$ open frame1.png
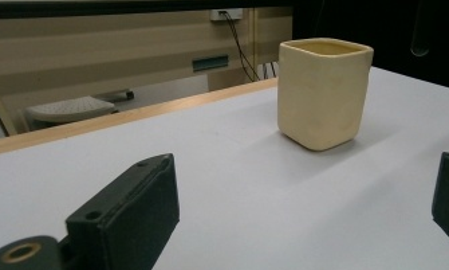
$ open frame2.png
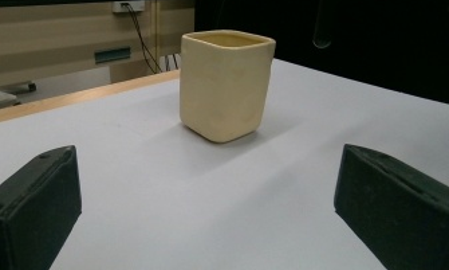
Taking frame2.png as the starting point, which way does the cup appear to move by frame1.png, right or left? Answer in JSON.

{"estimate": "right"}

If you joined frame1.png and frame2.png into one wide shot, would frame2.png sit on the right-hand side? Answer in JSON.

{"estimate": "yes"}

